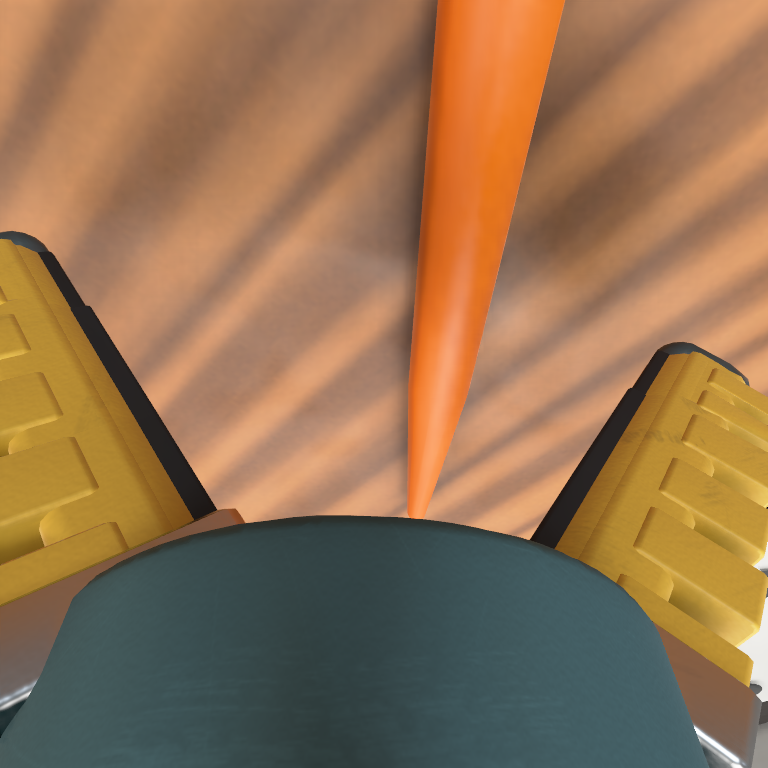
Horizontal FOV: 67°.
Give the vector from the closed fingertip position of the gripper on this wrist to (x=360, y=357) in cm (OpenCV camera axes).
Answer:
(-0.2, -0.1, 3.7)

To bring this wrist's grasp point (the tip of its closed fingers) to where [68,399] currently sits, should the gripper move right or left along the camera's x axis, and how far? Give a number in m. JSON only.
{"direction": "left", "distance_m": 0.035}

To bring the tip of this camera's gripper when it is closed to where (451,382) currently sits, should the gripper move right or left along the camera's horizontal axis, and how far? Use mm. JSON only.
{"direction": "right", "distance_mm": 20}

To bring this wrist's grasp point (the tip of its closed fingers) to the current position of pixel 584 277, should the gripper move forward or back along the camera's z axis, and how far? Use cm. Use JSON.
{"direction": "forward", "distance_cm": 2.1}

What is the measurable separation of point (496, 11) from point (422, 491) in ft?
0.412

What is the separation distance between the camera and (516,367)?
0.517 feet

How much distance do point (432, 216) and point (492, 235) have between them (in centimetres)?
1.2

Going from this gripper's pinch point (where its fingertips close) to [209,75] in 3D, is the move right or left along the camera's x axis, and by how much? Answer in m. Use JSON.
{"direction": "left", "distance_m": 0.029}

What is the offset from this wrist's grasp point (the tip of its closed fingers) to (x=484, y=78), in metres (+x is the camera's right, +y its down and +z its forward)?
(0.020, -0.043, -0.026)

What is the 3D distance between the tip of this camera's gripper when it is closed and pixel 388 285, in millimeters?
28

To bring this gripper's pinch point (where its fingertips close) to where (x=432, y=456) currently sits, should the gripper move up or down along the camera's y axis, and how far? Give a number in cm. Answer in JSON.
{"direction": "down", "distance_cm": 2.6}

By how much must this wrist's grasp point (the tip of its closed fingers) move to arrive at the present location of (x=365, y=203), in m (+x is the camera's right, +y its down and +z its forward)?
(0.000, -0.033, 0.008)

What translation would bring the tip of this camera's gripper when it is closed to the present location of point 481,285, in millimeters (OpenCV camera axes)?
(24, -14, 2)

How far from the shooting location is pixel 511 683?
0.127 feet

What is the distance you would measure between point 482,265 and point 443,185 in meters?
0.018

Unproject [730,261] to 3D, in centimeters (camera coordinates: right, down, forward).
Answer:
(8.2, -2.9, 13.7)

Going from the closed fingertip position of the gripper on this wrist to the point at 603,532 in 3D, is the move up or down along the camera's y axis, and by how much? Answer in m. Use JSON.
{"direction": "down", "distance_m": 0.025}

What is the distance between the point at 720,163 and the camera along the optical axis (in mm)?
121

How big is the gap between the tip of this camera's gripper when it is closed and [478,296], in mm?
27

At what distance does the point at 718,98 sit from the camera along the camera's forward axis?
113 millimetres
